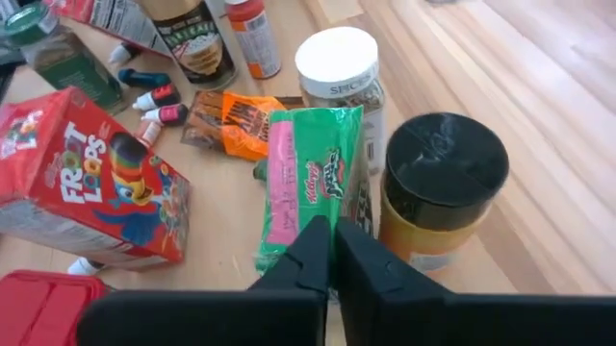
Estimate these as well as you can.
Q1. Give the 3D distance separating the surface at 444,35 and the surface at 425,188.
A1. ~0.270 m.

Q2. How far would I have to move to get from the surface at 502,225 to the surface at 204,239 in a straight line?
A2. ~0.214 m.

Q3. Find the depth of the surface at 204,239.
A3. ~0.240 m.

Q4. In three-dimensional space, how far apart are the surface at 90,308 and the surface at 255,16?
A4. ~0.292 m.

